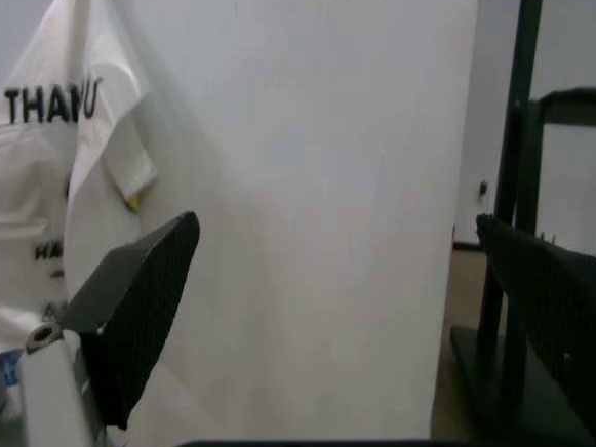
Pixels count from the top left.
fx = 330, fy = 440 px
1. how far is the surface at (52,261) from the surface at (554,62) in real life
Roughly is fine. Tell me briefly.
Looks like 2.75 metres.
2. Tell me how far into the scene the surface at (226,396) sits, measured from the camera. Roughly is fine. Tell me briefly.
0.48 metres or so.
3. what depth is the surface at (322,210) at
Roughly is fine. Tell me briefly.
It's roughly 0.46 metres from the lens.
4. Which of the surface at (267,90) and the surface at (554,62) is the camera farther from? Tell me briefly.
The surface at (554,62), I'd say.
5. For this image, determine the depth of the surface at (177,72). Roughly is fine. Tell me briefly.
0.43 metres or so.
6. Guess how far the surface at (141,423) is from the lens. Roughly is fine. Tell me briefly.
Somewhere near 0.47 metres.
